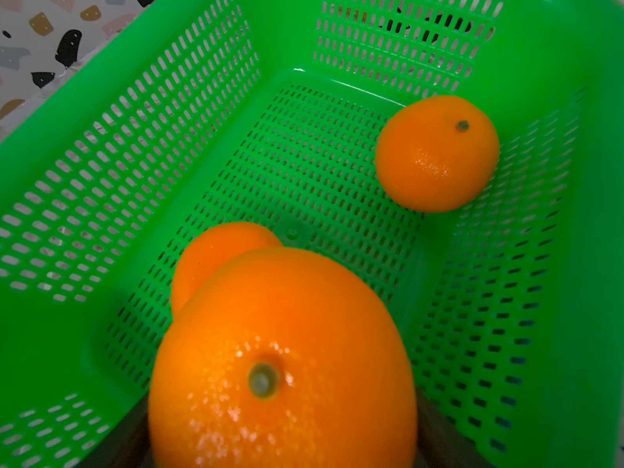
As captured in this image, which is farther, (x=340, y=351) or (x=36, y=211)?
(x=36, y=211)

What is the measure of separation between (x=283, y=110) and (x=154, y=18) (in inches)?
4.68

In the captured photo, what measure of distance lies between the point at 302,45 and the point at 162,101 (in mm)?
141

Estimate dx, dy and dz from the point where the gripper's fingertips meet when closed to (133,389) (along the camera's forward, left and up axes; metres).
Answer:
(0.065, 0.107, -0.045)

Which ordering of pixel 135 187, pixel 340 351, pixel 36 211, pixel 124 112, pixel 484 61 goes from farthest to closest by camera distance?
pixel 484 61 > pixel 135 187 > pixel 124 112 > pixel 36 211 > pixel 340 351

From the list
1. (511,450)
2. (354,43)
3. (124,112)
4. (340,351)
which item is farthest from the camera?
(354,43)

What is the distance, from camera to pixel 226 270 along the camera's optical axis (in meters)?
0.07

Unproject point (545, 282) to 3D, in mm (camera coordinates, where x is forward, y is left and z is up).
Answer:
(122, -97, -19)

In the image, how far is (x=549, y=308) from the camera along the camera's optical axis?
0.379ft

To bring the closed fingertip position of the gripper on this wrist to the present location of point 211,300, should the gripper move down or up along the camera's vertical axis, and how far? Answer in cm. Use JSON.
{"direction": "up", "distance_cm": 3.4}

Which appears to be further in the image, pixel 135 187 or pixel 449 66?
pixel 449 66

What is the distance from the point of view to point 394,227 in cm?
20.7

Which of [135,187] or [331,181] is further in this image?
[331,181]

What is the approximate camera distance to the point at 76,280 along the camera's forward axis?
0.16m

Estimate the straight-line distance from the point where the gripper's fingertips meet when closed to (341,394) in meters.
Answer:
0.04

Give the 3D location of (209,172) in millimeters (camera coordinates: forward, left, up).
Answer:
(220, 90, 50)

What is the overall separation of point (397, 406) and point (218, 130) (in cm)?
22.8

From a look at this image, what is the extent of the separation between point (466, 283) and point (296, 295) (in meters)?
0.14

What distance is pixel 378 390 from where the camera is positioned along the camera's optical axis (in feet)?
0.20

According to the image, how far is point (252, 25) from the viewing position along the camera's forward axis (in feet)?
0.71

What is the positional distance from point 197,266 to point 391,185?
0.456 feet

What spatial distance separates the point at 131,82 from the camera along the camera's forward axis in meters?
0.15

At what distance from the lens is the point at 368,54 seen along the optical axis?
0.23 m

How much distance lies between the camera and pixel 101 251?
0.17 m

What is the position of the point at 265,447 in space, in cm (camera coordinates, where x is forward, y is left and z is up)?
(5.3, 1.0, -4.1)

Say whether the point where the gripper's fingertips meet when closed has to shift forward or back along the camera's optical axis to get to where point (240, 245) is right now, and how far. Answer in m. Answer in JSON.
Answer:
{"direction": "forward", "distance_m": 0.043}

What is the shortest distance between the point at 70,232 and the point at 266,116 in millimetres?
178
